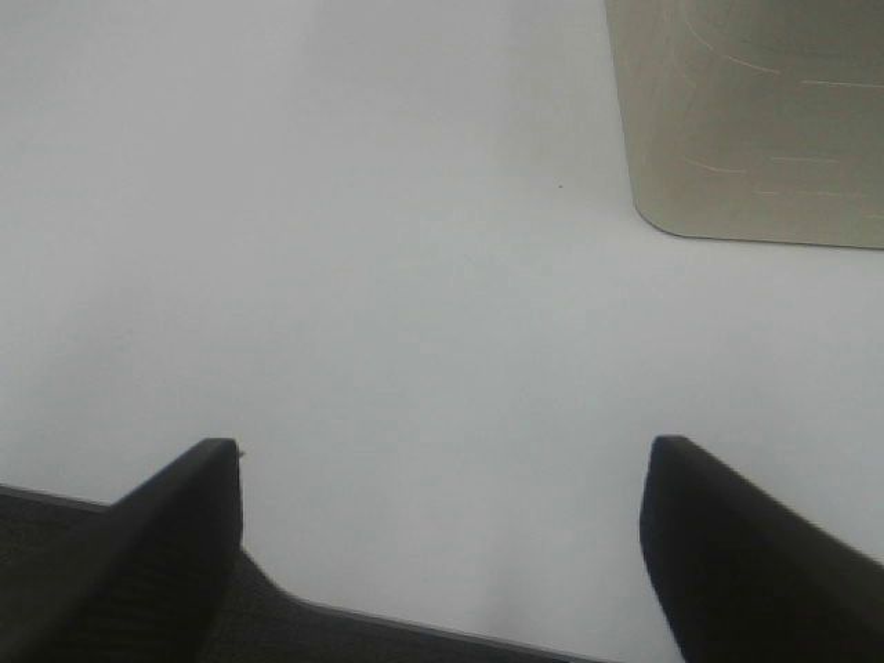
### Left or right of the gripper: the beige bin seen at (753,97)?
Right

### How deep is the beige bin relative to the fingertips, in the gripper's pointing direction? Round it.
22 centimetres

